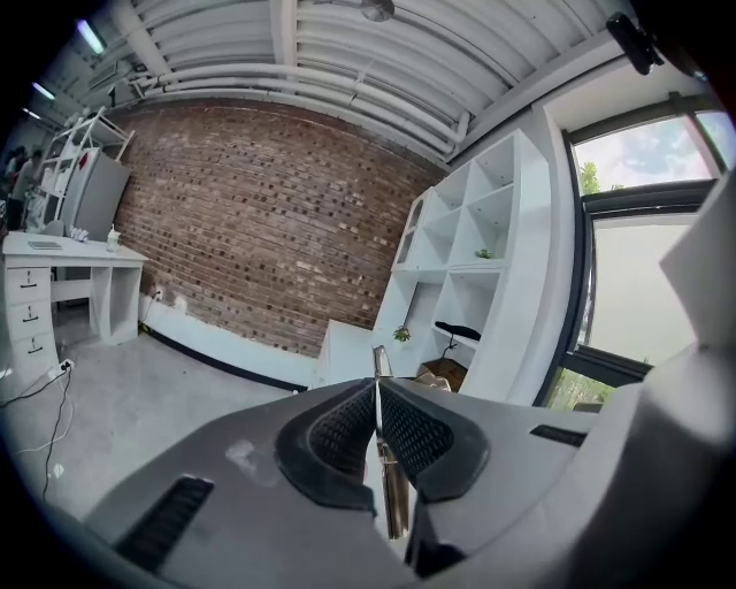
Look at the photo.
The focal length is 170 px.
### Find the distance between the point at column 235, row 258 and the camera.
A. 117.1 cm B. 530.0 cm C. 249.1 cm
A

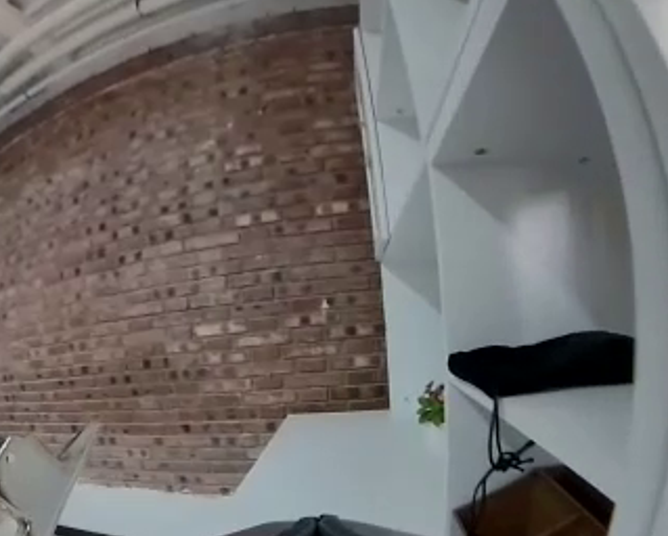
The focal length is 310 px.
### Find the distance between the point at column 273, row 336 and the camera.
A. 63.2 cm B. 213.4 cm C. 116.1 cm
C

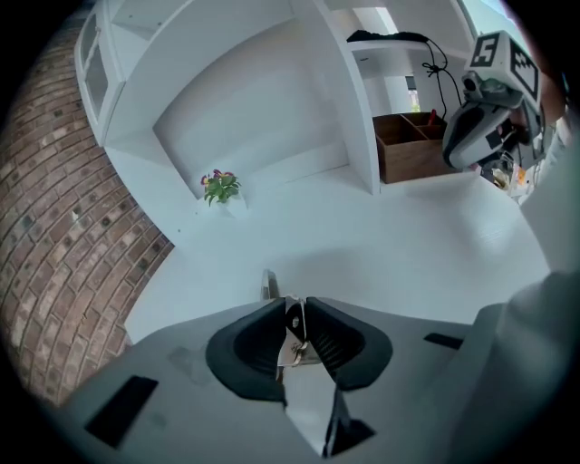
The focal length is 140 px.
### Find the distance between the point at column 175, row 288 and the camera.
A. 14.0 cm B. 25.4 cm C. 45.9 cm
B

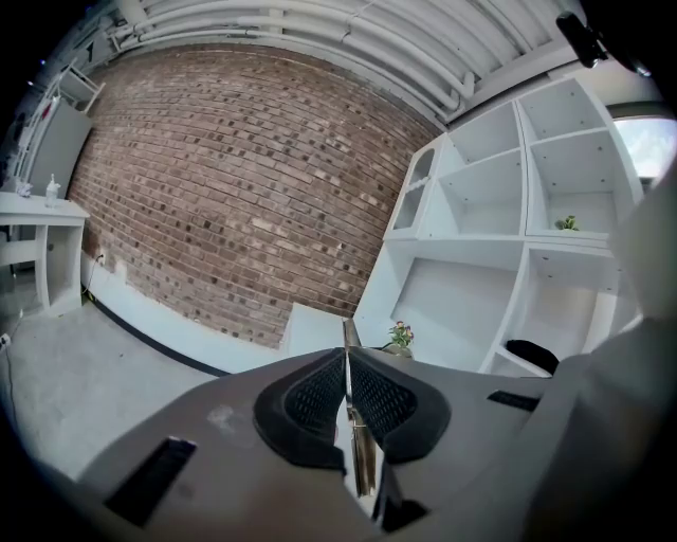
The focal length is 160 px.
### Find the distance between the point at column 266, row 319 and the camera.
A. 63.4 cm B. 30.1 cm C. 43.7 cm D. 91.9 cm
D

